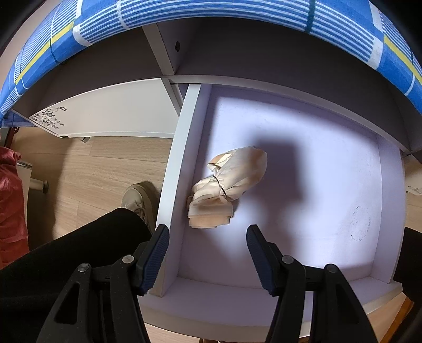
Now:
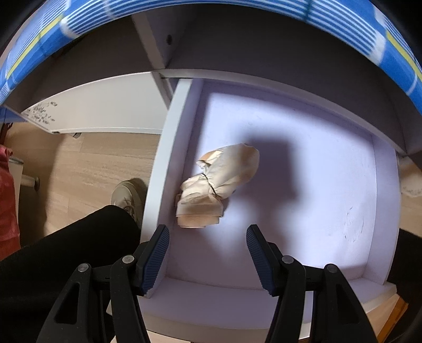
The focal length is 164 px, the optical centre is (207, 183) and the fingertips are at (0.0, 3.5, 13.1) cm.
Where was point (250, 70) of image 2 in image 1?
[257, 75]
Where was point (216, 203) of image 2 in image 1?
[227, 204]
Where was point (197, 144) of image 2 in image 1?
[207, 148]
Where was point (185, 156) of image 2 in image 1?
[195, 159]
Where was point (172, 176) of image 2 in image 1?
[184, 179]
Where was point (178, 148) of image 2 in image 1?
[189, 151]
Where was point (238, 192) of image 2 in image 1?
[248, 193]
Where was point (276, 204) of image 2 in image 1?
[283, 205]
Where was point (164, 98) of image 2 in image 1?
[174, 103]
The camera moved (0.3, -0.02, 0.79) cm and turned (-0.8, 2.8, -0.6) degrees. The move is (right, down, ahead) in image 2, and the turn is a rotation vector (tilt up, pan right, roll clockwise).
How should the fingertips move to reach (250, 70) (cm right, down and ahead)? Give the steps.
In image 1: (257, 75)
Lens distortion: too large to triangulate
Depth: about 16.0 cm
Right of the camera: about 5.2 cm
Down from the camera: about -13.8 cm
Offset = (right, down, depth) - fingertips = (5.2, -13.8, 16.0) - (0.0, 3.5, 13.1) = (5.2, -17.3, 2.9) cm
Would the fingertips close on that exact spot? no
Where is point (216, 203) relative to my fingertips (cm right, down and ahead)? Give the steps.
In image 1: (227, 204)
Lens distortion: small
Without the rotation = (227, 204) rotated by (0.8, -2.8, 0.6) degrees = (219, 202)
Parallax in x = 219 - 216 = 3 px, too small to triangulate
Depth: about 19.2 cm
Right of the camera = (x - centre x) * depth / focal length = (216 - 207) * 19.2 / 164 = 1.1 cm
Down from the camera = (y - centre y) * depth / focal length = (203 - 183) * 19.2 / 164 = 2.3 cm
Offset = (right, down, depth) - fingertips = (1.1, 2.3, 19.2) - (0.0, 3.5, 13.1) = (1.1, -1.2, 6.1) cm
Would the fingertips close on that exact spot? no
